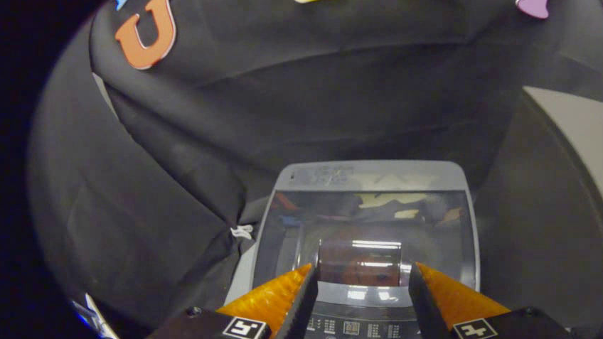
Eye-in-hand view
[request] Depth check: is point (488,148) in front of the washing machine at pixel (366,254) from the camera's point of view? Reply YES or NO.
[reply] NO
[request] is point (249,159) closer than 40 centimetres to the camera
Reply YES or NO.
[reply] NO
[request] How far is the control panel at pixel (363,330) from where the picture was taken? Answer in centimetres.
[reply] 25.0 centimetres
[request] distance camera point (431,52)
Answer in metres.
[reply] 0.423 metres
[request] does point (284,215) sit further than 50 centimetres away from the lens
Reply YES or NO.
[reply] NO
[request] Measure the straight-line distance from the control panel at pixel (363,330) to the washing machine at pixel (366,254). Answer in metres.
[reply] 0.147 metres
